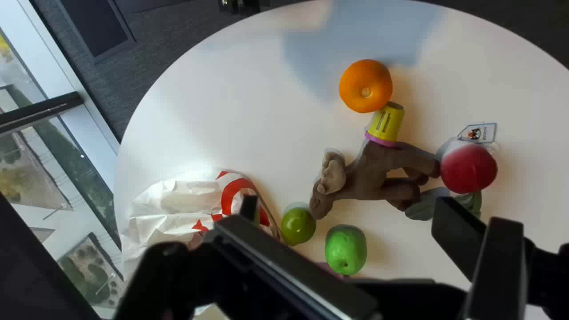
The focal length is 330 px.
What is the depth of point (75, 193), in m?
1.593
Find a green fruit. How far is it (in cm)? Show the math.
Position in the image: (346, 246)
Edge pixels: (325, 249), (366, 249)
Size in pixels = 366 − 325 = 41 px
True size ≈ 7.4 cm
Distance = focal length × true size ÷ size in pixels = 330 × 7.4 ÷ 41 = 59.6 cm
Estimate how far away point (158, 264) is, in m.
0.094
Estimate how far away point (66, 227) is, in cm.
149.4
